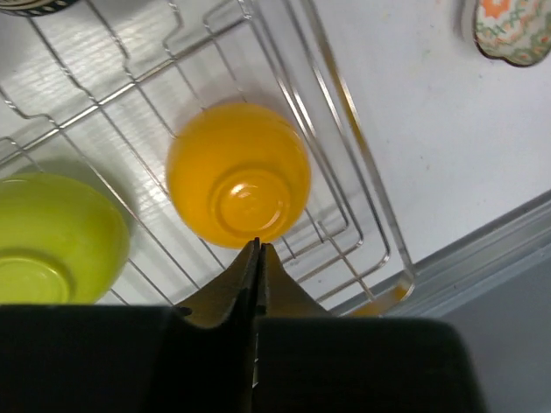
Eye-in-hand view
(1) camera to the orange bowl at (238,171) distance pls
Solution: 0.210 metres
(2) What is the depth value of pixel (227,206)?
Solution: 0.218 metres
(3) What's the depth of pixel (264,115) in this frame?
Solution: 0.229 metres
(4) Please tell me the depth of pixel (499,206) as seen from the camera.
Solution: 0.385 metres
(5) How far does the camera sit from pixel (130,266)?
Solution: 0.313 metres
(6) Depth comparison between pixel (45,203) and pixel (470,232): which is farther?
Solution: pixel (470,232)
(7) depth of pixel (188,67)
Solution: 0.254 metres
